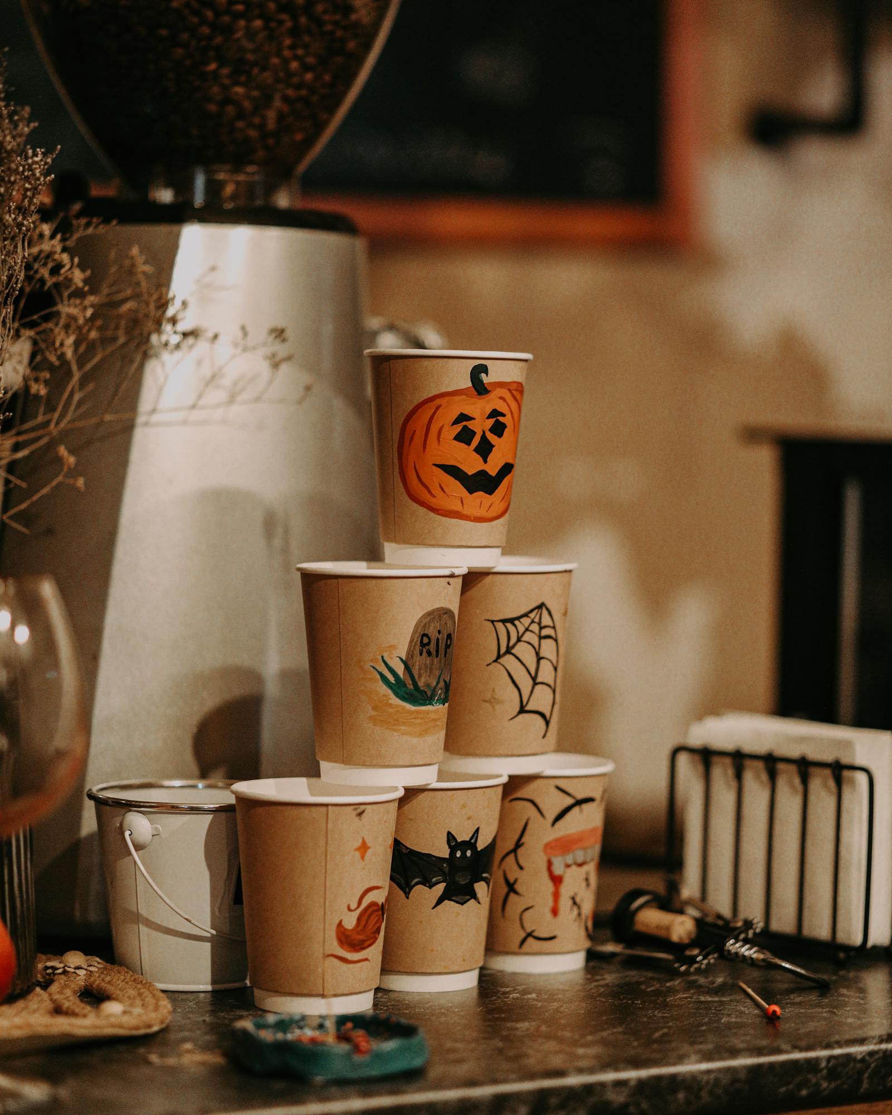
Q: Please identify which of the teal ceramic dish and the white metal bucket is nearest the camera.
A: The teal ceramic dish is closest.
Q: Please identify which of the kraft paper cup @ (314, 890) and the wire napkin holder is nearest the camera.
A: The kraft paper cup is closest.
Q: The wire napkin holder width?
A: Looks like 5.4 in.
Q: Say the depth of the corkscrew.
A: Roughly 49.1 in from the viewpoint.
